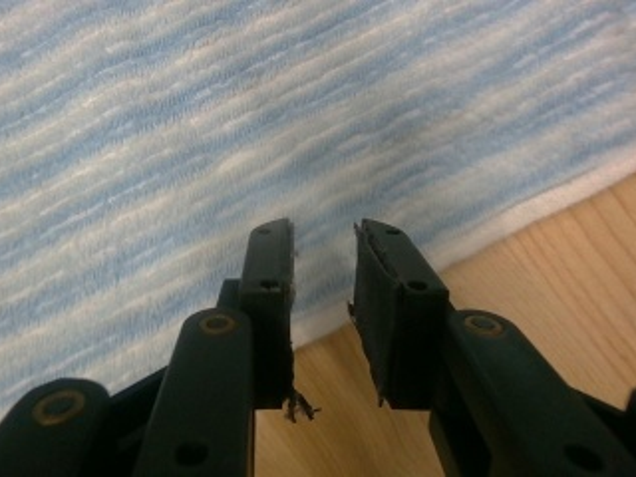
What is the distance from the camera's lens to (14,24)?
0.431ft

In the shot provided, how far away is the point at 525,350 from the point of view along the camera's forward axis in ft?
0.223

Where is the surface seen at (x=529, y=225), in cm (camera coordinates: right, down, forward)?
(6.7, -0.4, 14.4)

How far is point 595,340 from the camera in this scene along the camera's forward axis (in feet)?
0.473

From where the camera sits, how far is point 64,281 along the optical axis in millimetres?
128

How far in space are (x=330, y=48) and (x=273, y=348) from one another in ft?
0.341

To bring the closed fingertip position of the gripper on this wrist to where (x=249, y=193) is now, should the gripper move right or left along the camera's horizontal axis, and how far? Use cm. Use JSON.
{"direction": "left", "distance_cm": 2.1}

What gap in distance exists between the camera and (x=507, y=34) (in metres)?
0.147

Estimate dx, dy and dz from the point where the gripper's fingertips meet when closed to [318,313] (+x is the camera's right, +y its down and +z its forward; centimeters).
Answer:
(0.1, 1.7, 2.3)

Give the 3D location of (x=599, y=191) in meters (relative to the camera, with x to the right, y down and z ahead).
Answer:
(0.090, -0.015, 0.147)

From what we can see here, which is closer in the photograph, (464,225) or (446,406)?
(446,406)

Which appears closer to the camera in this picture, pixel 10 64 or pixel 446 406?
pixel 446 406

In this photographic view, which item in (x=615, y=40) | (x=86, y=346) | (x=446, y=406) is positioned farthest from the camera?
(x=615, y=40)

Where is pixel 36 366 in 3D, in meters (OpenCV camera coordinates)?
(-0.087, 0.040, 0.126)

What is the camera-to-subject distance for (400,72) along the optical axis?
143 mm

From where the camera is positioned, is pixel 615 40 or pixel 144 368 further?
pixel 615 40

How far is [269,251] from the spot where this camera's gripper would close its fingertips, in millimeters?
25

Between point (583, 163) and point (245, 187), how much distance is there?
4.32 inches

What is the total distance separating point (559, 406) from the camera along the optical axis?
5.7 cm

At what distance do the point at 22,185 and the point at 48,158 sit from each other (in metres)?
0.012

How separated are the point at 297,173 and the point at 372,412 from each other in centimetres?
7.8

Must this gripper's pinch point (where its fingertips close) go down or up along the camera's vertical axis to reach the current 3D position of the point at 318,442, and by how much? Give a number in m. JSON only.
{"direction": "down", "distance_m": 0.056}

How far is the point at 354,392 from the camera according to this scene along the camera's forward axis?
13.6 centimetres

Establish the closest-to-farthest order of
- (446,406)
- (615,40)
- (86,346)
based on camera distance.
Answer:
(446,406)
(86,346)
(615,40)

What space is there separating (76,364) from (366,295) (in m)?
0.095

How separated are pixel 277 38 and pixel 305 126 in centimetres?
3.0

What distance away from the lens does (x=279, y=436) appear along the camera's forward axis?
0.132 meters
